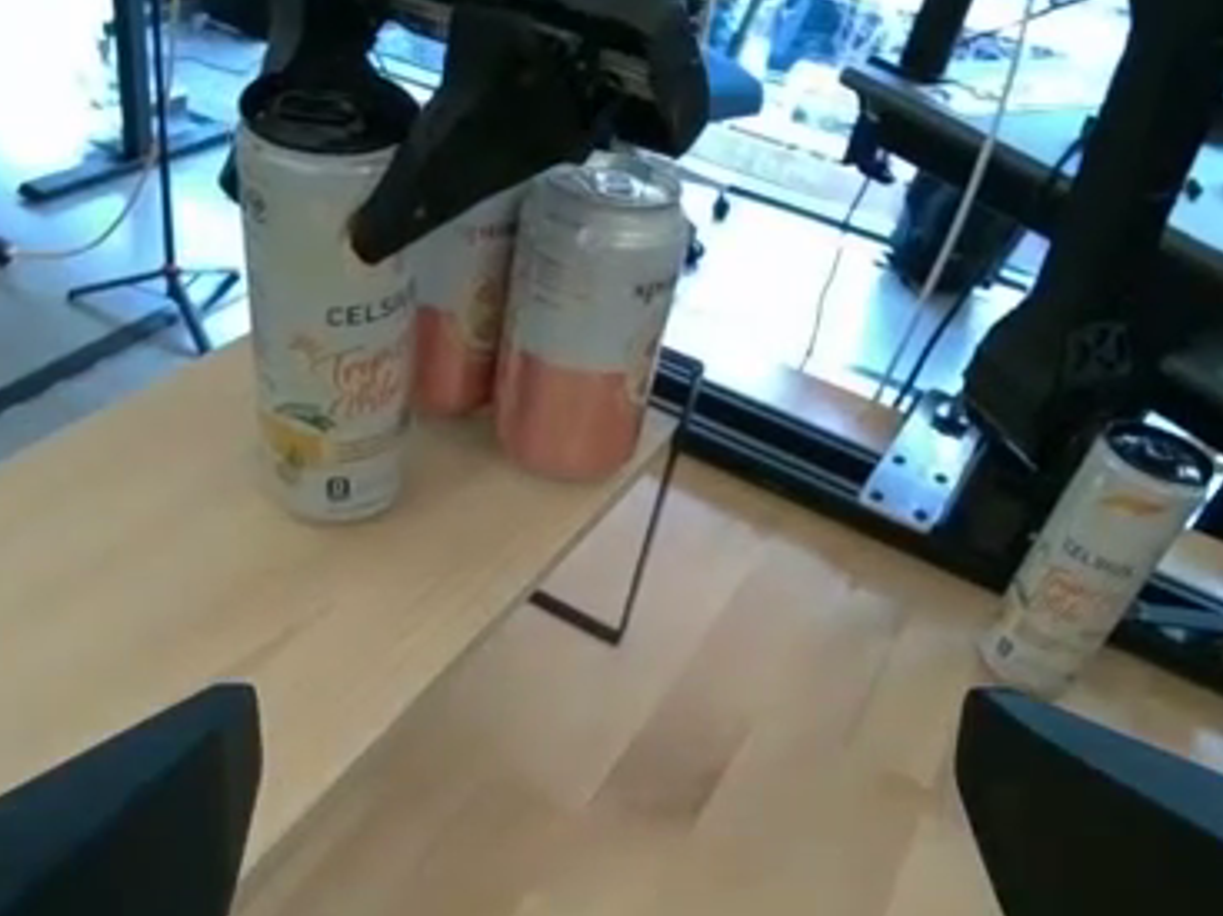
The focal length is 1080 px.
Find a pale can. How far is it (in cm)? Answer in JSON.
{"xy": [321, 134], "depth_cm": 32.7}
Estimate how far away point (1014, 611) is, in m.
0.612
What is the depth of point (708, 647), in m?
0.611
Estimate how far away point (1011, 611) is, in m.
0.616
